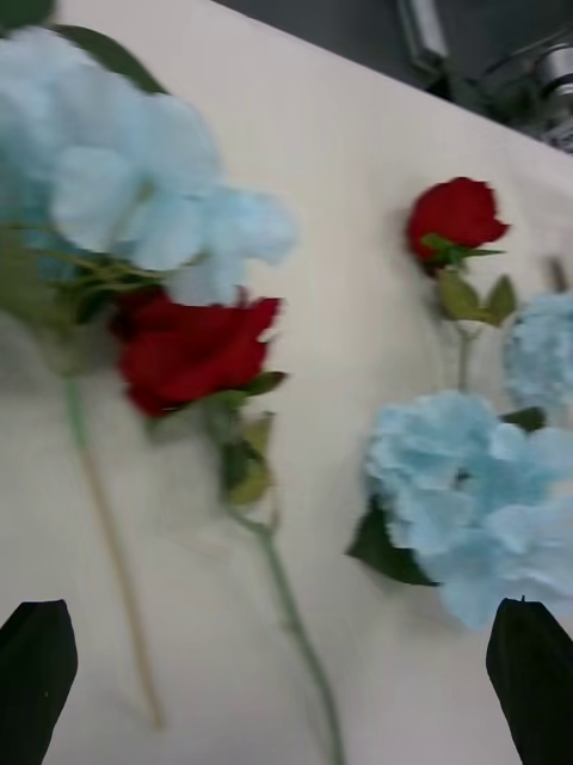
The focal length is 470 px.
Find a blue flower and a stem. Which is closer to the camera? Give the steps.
Blue flower: at (480, 508), depth ~ 27.9 cm
Stem: at (76, 415), depth ~ 22.9 cm
Compare the depths: 22.9 < 27.9
Closer: stem
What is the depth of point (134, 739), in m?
0.213
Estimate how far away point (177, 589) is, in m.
0.241
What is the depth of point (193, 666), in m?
0.238
